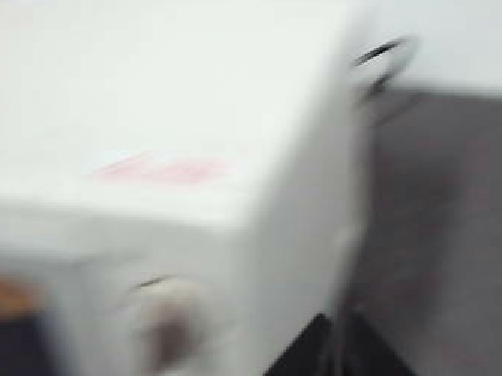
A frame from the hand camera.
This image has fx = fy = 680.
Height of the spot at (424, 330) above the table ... 0mm
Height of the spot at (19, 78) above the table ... 207mm
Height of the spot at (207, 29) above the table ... 206mm
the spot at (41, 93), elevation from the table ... 208mm
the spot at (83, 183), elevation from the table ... 207mm
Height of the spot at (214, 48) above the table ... 206mm
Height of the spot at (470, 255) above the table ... 0mm
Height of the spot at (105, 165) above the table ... 207mm
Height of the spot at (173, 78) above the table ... 207mm
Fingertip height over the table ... 265mm
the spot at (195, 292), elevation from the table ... 171mm
